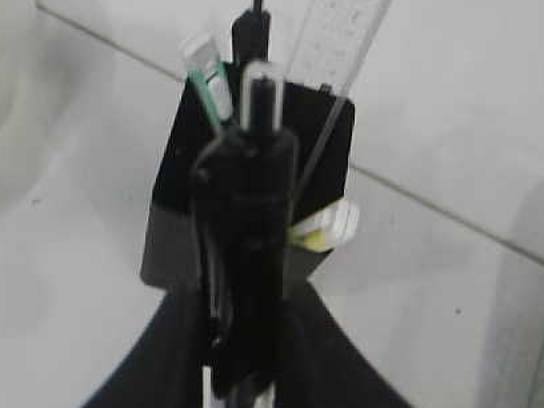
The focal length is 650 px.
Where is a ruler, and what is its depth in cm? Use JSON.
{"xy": [336, 43], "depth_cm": 27.0}
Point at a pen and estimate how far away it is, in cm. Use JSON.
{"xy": [243, 255], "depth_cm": 10.3}
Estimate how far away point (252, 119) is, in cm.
9.7
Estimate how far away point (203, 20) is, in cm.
42.2
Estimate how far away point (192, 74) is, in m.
0.273
